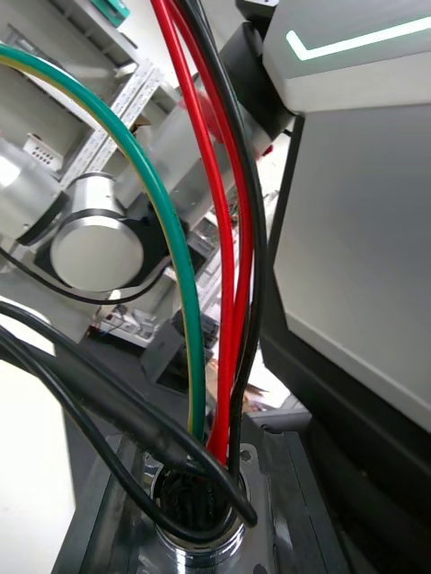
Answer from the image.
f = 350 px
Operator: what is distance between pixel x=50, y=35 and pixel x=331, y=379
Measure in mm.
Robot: Straight line: 2881 mm.
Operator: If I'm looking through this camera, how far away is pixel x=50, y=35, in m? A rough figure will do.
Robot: Close to 2.23 m.
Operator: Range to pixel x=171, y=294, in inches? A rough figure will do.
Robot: 127 in, roughly.
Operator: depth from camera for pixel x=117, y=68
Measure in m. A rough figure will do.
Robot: Roughly 2.46 m from the viewpoint.
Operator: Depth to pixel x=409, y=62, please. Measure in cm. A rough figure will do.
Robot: Approximately 10 cm.
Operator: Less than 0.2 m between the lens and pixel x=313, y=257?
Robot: yes
